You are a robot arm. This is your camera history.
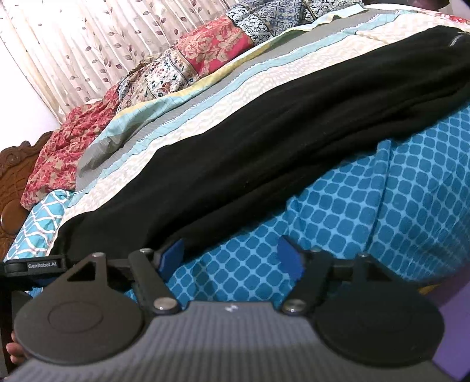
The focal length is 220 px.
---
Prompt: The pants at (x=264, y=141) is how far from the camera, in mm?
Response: 162

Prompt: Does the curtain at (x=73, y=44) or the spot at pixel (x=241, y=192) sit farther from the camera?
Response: curtain at (x=73, y=44)

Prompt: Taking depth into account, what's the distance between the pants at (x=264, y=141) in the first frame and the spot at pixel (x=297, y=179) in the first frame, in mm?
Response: 38

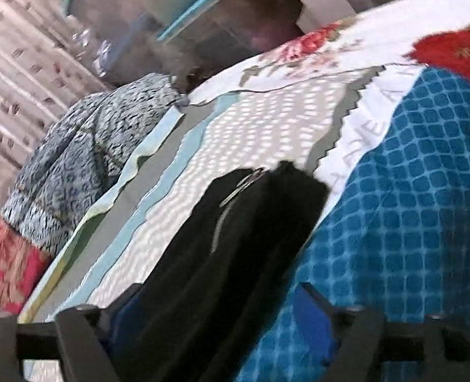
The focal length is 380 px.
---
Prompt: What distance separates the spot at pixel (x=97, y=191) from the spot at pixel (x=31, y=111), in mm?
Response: 681

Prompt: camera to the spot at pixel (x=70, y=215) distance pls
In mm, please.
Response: 771

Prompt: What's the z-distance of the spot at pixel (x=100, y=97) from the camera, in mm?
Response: 940

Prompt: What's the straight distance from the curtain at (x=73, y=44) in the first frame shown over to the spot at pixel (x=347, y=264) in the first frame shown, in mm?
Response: 1610

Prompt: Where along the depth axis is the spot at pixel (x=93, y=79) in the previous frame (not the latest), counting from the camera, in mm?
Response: 1057

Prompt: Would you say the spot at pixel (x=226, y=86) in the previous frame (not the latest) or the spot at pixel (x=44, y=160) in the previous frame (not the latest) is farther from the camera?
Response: spot at pixel (x=44, y=160) in the previous frame (not the latest)

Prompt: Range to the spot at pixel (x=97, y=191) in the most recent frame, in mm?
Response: 786

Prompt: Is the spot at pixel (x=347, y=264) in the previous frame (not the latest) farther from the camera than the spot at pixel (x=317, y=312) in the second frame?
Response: No.

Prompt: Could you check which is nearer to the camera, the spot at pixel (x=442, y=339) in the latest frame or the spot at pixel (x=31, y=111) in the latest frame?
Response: spot at pixel (x=442, y=339) in the latest frame

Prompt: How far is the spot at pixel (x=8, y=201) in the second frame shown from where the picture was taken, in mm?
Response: 797

